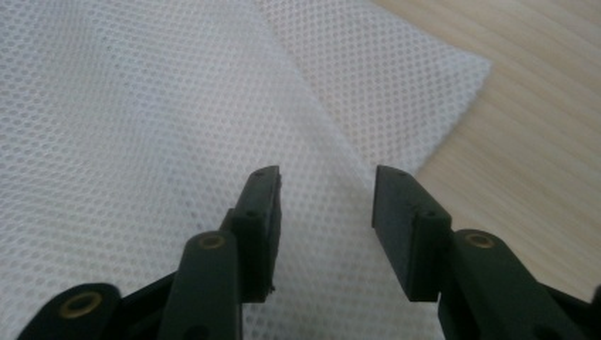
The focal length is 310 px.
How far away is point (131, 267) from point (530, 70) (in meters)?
0.204

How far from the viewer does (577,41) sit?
6.13 inches

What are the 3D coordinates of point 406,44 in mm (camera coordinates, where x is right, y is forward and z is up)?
(56, 161, 67)

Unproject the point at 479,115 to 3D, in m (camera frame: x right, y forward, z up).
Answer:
(0.088, 0.149, 0.027)

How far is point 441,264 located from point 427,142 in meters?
0.087

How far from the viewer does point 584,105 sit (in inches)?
5.84

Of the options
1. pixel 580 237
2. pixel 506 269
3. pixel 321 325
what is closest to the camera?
pixel 506 269

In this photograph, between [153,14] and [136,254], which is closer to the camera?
[136,254]

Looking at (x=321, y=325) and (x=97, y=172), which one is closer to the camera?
(x=321, y=325)

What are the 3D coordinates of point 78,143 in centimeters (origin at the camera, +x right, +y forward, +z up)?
(-10.5, 14.5, 1.3)

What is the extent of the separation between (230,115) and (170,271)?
78mm

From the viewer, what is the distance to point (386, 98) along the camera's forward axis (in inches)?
6.12

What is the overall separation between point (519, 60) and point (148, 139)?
0.623 ft

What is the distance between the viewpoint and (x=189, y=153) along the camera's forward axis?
13.8 centimetres

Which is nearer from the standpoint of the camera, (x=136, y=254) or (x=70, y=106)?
(x=136, y=254)

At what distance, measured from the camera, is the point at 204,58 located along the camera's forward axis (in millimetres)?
164

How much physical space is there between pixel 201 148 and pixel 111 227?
0.164 ft

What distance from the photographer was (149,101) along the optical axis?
0.511 ft

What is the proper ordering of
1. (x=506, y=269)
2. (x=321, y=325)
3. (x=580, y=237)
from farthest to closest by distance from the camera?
(x=580, y=237)
(x=321, y=325)
(x=506, y=269)

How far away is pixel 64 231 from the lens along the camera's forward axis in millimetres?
122

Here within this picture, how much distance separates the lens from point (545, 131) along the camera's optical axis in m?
0.147

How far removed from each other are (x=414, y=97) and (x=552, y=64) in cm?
7.1

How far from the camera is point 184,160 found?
0.447ft
